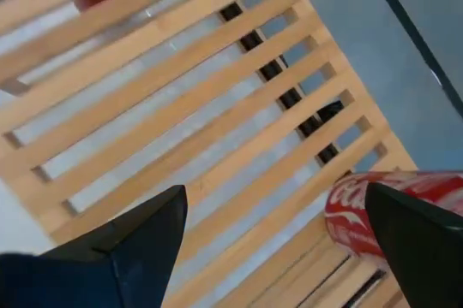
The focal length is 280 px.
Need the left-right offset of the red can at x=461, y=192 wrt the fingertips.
right by 0.09 m

